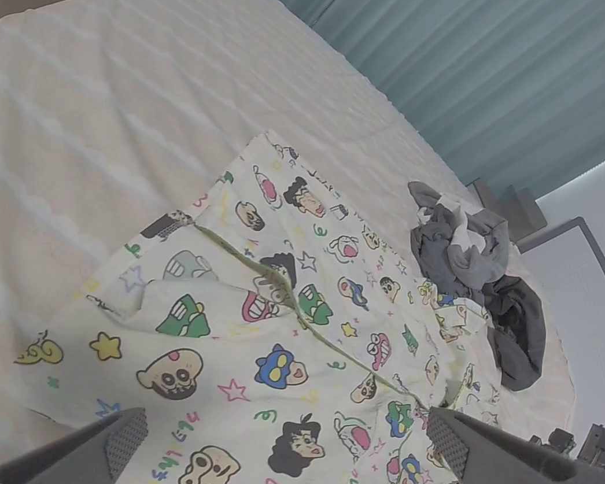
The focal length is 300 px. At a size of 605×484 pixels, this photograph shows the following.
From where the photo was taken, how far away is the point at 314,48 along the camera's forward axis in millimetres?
875

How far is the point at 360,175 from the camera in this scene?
1.878 feet

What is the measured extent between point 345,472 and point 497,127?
174.6cm

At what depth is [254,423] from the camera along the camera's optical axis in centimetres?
21.4

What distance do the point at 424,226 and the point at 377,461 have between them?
454 millimetres

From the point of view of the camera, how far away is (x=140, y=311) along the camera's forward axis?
0.201 metres

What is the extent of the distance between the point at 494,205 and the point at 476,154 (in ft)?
1.160

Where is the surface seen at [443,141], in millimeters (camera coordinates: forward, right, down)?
(1519, 768, -552)

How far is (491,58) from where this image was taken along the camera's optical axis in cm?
115.3

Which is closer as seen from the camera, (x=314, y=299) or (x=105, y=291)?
(x=105, y=291)

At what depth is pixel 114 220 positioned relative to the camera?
0.223 metres

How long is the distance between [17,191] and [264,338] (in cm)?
24.6

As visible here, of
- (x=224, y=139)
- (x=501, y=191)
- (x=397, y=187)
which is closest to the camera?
(x=224, y=139)

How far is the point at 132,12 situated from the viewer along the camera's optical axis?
389mm

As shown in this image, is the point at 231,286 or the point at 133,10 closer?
the point at 231,286

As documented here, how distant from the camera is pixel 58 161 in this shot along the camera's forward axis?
211mm

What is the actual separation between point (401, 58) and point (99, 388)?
5.091ft

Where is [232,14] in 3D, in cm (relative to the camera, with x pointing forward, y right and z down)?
(62.6, -16.3, -56.0)

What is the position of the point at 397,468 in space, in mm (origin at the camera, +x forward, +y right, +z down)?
(285, 115, 261)

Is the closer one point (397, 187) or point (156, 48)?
point (156, 48)

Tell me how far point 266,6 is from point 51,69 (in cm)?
84.3

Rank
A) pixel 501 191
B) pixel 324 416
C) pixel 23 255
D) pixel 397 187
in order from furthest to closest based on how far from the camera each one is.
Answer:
pixel 501 191 > pixel 397 187 > pixel 324 416 > pixel 23 255

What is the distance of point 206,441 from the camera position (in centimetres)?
18.2
